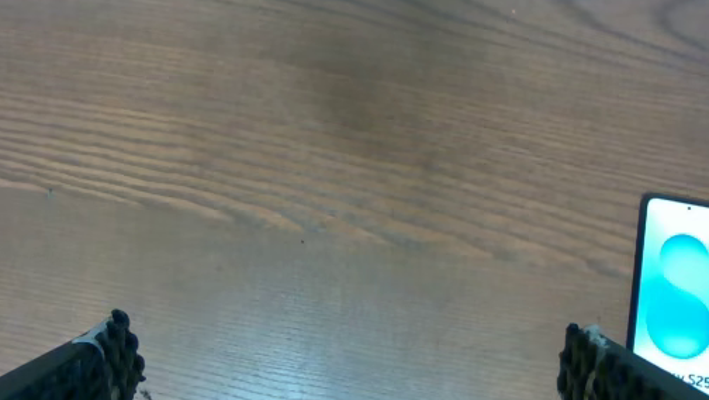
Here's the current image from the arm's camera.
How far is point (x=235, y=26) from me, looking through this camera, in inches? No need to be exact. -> 16 inches
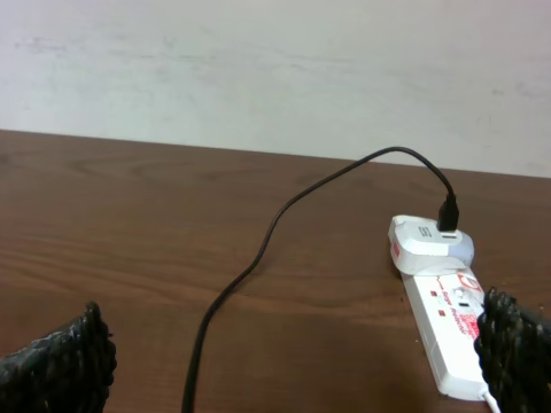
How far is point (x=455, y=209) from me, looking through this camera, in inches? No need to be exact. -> 13 inches
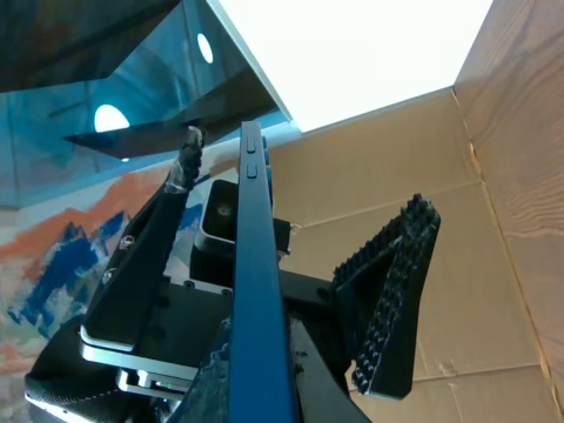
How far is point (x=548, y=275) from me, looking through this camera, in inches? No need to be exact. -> 26 inches
